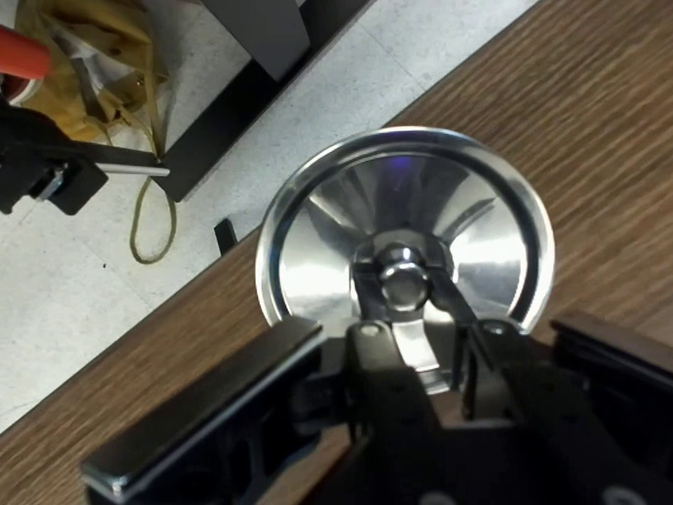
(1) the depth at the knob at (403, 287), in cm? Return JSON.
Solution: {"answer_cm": 16.2}
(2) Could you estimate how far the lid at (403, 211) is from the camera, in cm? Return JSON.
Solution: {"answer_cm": 17.7}
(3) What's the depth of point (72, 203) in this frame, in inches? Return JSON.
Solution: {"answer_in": 8.1}
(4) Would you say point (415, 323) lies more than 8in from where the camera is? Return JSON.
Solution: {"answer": false}
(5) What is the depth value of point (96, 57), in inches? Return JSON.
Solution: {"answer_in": 31.3}
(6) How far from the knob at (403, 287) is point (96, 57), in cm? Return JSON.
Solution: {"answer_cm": 81.2}
